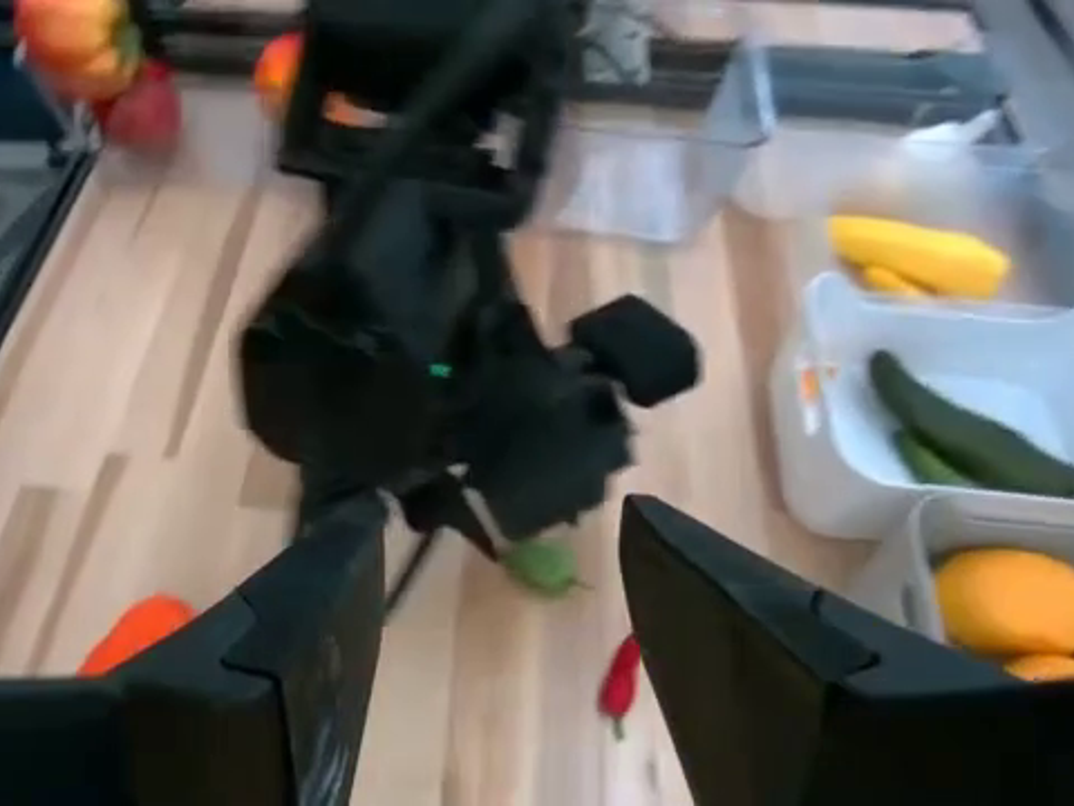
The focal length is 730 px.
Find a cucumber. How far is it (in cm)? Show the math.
Pixel: (974, 444)
Endpoints: (950, 464), (979, 417)
Span in the image = sqrt((979 - 950)^2 + (464 - 417)^2) = 55 px
Physical span: about 3.2 cm
Distance from the camera = focal length * physical span / span in the image = 730 * 3.2 / 55 = 42.5 cm
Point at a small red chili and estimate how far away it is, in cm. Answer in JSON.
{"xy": [620, 681], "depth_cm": 36.8}
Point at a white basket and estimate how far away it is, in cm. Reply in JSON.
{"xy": [1034, 366], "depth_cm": 45.8}
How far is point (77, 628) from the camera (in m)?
0.387
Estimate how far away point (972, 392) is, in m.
0.470
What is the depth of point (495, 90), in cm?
22.0
